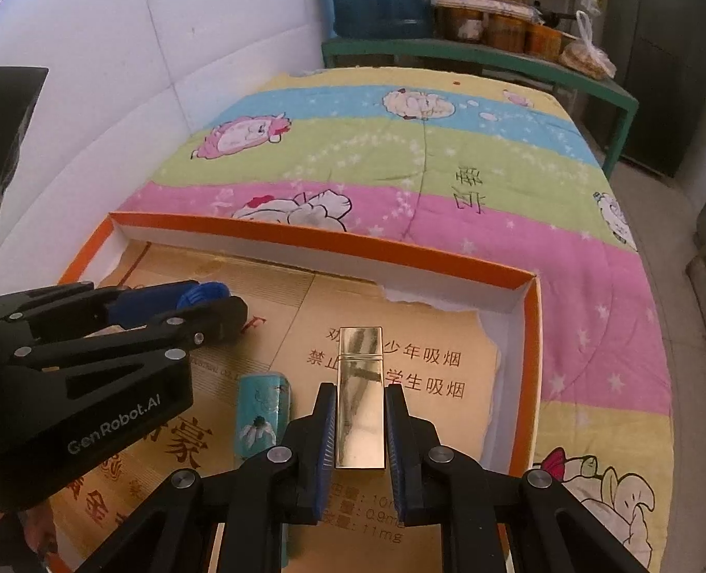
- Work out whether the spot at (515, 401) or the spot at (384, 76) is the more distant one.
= spot at (384, 76)
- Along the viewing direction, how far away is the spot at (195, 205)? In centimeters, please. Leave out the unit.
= 24.0
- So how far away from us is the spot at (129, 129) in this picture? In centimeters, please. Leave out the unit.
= 26.9
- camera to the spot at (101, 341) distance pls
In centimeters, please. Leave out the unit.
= 7.8
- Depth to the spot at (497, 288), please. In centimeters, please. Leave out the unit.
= 13.8
